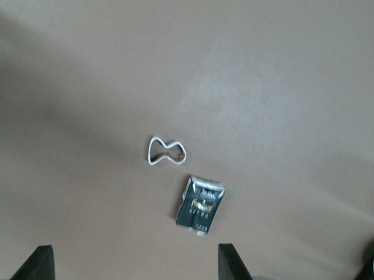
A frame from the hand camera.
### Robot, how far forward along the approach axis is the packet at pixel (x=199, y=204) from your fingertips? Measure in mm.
Approx. 245mm.

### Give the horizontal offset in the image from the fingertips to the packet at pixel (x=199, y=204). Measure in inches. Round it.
Right: 3in.

